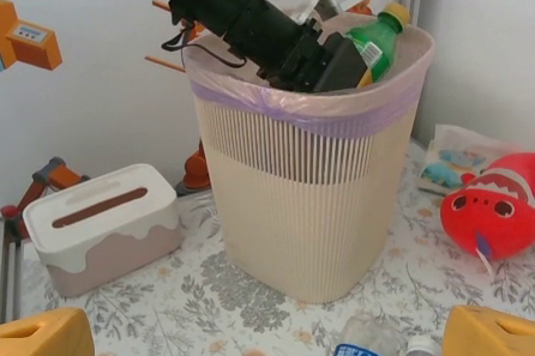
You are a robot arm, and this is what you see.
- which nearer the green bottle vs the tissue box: the green bottle
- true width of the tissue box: 18.5 centimetres
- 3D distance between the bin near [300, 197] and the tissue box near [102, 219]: 28.1 centimetres
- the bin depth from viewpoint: 49.0 centimetres
